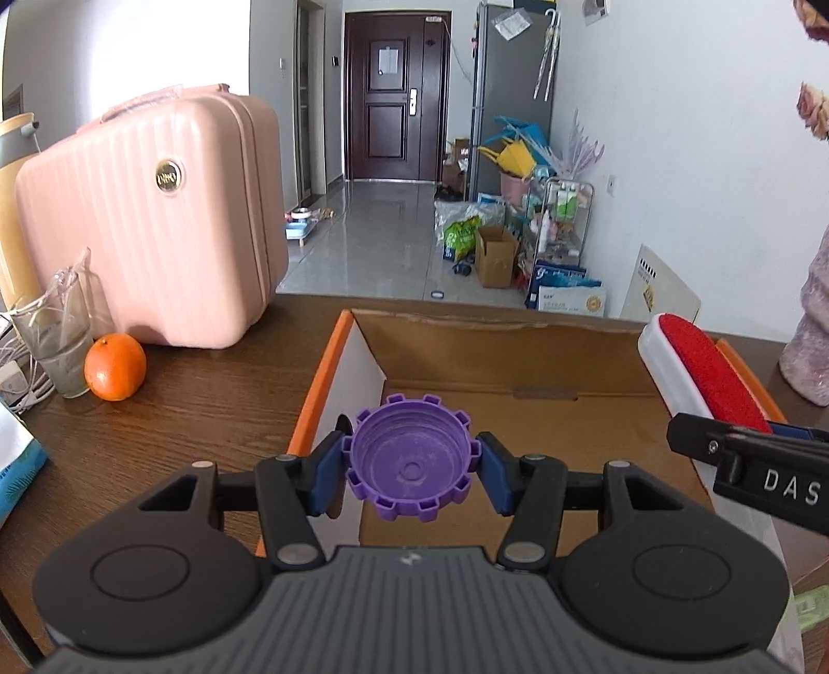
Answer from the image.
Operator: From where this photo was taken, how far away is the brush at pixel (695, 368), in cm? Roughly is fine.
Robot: 16 cm
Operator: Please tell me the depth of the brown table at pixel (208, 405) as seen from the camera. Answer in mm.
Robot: 286 mm
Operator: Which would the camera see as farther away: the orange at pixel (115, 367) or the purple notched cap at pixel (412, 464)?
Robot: the orange
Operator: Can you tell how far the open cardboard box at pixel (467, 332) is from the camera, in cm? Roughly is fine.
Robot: 28 cm
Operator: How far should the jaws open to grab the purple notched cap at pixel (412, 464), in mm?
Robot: 46 mm
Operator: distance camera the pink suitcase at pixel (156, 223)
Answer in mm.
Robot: 253 mm
